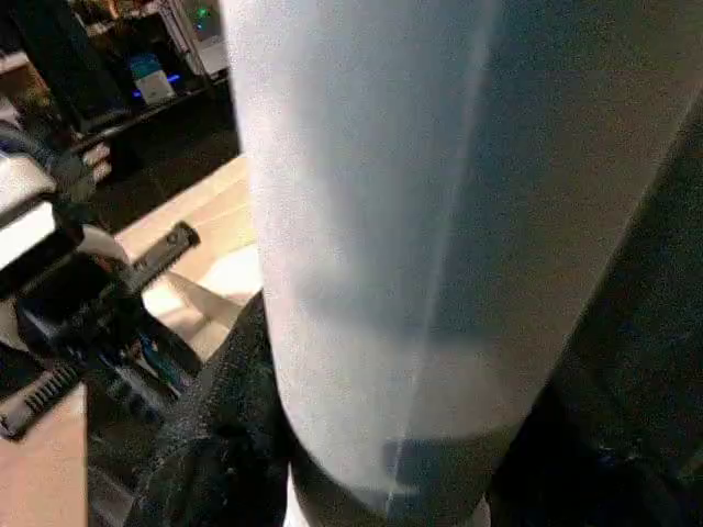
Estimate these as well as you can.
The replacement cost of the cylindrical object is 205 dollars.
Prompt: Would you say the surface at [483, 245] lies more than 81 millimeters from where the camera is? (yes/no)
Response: no

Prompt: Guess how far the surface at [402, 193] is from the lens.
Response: about 42 millimeters

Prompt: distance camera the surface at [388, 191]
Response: about 42 millimeters

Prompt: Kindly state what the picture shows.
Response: The picture shows a close view of a large, pale, cylindrical object in a dim, cluttered room, with a black and white device to its left.

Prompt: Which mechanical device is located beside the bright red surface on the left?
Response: The surface is pale tan, not bright red.

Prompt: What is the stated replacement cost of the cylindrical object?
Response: 205 dollars.

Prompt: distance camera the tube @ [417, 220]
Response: about 43 millimeters

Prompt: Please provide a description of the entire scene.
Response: A large, pale, translucent cylindrical object fills the centre of the view, with dark material on either side of its lower end. To the left, a black and white mechanical device is visible near a light tan surface. The background is dim and cluttered, with small green and blue lights.

